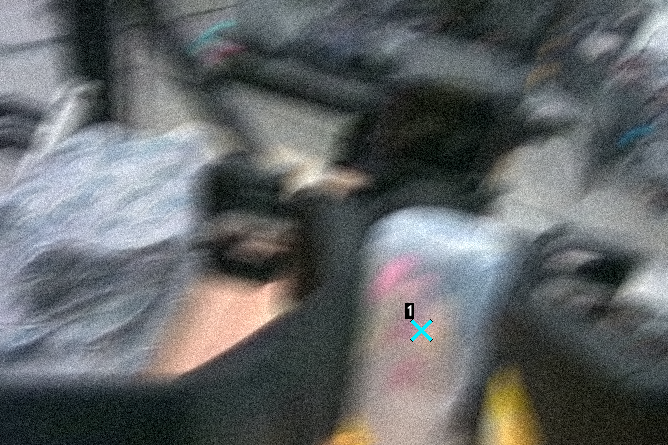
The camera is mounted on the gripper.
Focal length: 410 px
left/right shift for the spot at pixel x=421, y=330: 0.3 centimeters left
